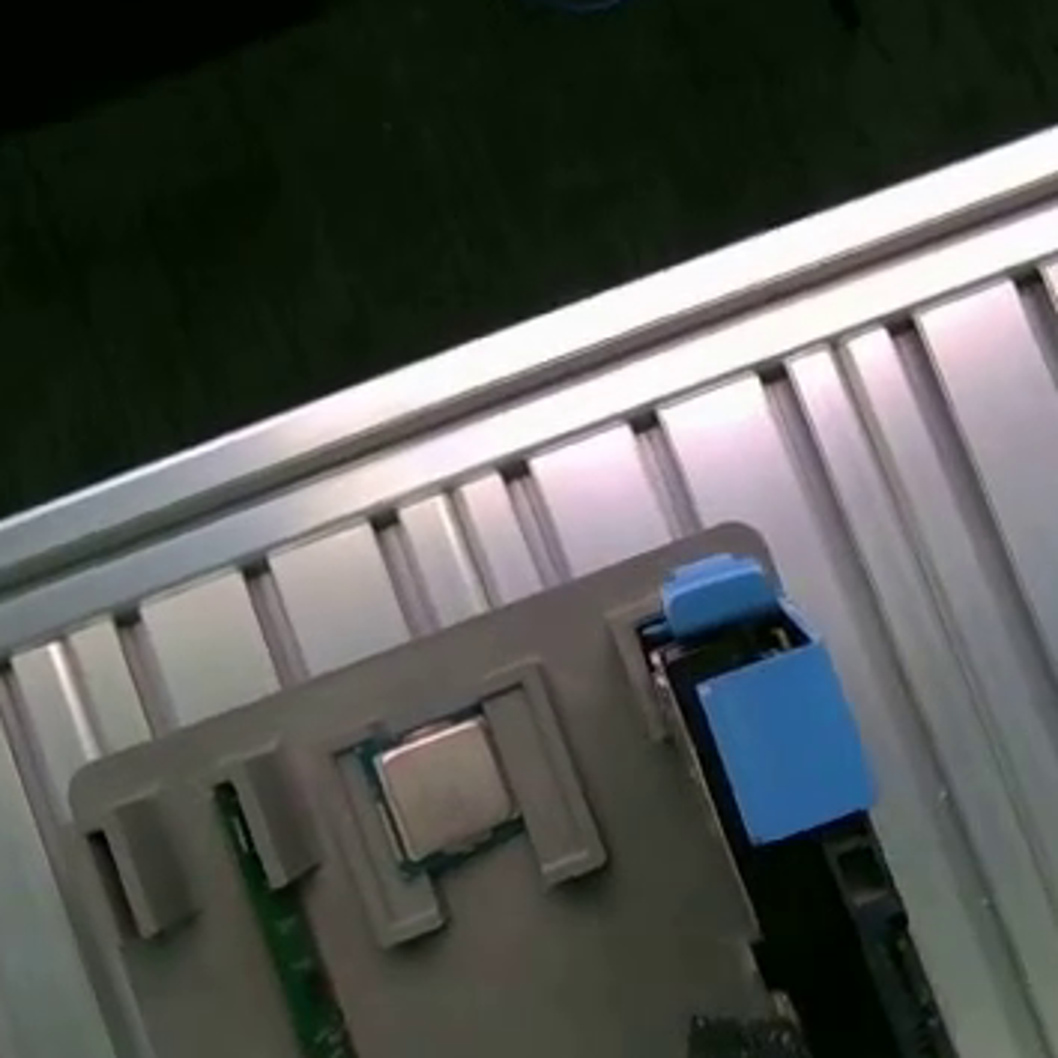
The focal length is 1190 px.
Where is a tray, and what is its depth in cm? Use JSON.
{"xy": [581, 1032], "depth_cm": 32.0}
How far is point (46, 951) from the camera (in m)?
0.327
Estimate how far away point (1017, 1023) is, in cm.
32.8
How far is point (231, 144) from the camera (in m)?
1.182
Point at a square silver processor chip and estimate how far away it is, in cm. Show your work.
Location: (449, 793)
Edge pixels: (422, 730), (466, 851)
Apparent size = √((466 - 422)² + (851 - 730)²) = 129 px
Actual size ≈ 3.4 cm
Depth = focal length × actual size / apparent size = 1190 × 3.4 / 129 = 31.4 cm
